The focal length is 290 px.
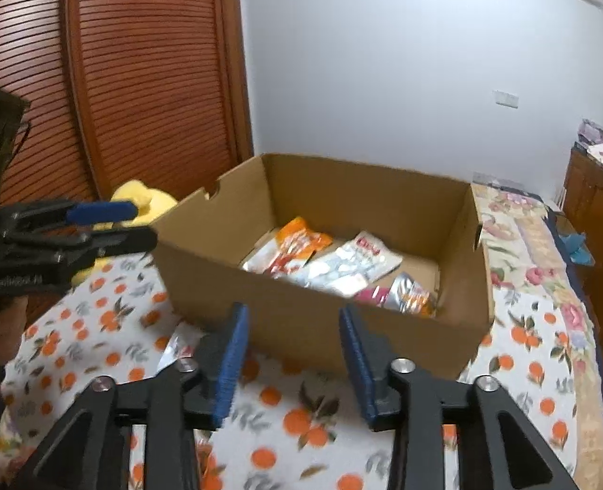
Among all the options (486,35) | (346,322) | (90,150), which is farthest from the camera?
(486,35)

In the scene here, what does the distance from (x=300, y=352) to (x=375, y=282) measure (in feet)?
0.509

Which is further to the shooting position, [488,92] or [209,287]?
[488,92]

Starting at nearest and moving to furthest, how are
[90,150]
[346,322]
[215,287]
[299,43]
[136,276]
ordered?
[346,322] < [215,287] < [136,276] < [90,150] < [299,43]

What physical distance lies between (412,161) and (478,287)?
198.5 centimetres

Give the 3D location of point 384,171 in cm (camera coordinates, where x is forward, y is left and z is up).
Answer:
(36.0, -10.9, 9.5)

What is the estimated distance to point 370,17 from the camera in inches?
57.11

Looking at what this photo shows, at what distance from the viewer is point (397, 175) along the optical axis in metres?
0.356

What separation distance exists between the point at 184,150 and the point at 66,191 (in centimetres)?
50.1

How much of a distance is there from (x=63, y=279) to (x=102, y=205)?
0.336ft

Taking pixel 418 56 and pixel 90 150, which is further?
pixel 418 56

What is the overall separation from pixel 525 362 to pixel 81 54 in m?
1.130

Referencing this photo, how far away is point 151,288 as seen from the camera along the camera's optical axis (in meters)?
0.363

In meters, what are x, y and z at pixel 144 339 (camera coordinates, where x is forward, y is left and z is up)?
(0.291, 0.181, -0.112)

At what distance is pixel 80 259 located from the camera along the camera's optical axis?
0.405 ft

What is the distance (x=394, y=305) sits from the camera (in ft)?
0.952

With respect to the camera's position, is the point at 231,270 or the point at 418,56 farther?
the point at 418,56

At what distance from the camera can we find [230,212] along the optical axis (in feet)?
1.234

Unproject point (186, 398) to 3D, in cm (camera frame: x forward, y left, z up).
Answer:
(6.4, 3.0, -4.0)

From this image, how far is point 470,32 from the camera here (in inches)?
48.86

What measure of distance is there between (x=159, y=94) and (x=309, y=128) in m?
1.449

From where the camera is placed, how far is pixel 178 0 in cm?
72.9

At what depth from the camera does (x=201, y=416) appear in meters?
0.061
